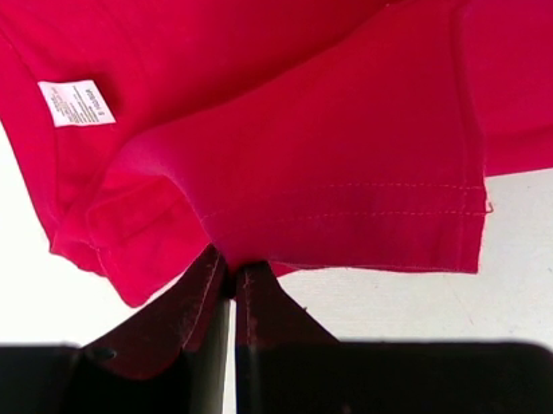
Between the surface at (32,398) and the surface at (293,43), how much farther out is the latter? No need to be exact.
About 211 mm.
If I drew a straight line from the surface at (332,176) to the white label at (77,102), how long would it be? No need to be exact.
About 148 mm.
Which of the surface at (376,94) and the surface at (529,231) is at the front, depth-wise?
The surface at (376,94).
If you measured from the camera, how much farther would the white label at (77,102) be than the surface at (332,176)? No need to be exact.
About 75 mm.
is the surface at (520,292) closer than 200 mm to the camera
No.
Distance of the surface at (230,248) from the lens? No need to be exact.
About 153 mm.
